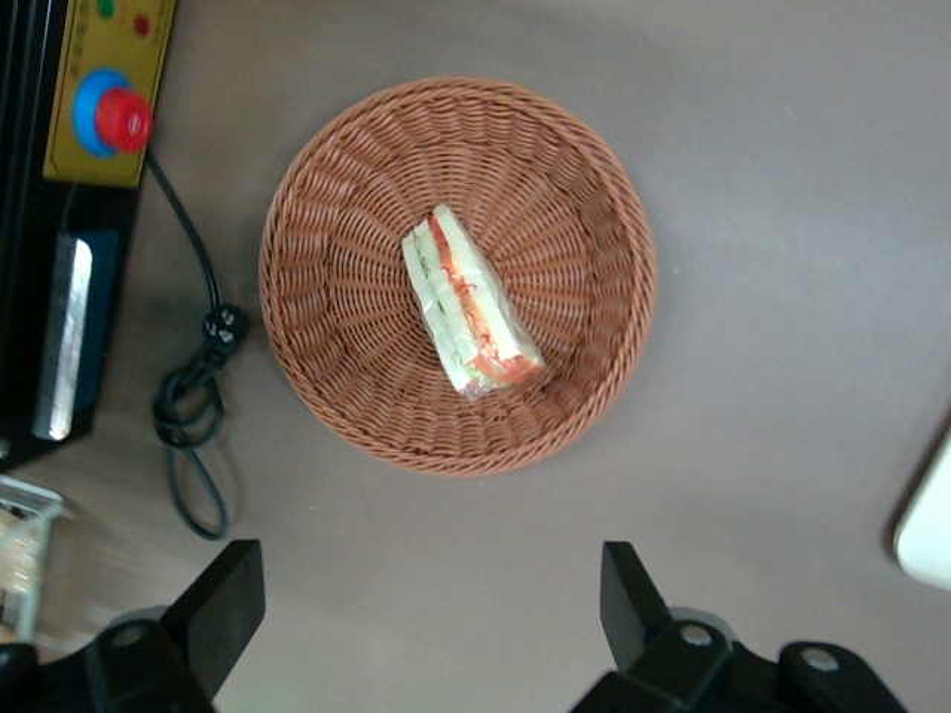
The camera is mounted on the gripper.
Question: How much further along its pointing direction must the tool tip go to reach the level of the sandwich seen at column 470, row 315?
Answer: about 22.6 centimeters

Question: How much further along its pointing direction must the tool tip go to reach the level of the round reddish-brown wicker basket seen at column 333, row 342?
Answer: about 32.2 centimeters

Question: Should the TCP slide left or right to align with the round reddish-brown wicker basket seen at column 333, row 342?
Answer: left

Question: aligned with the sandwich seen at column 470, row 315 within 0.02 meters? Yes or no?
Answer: no

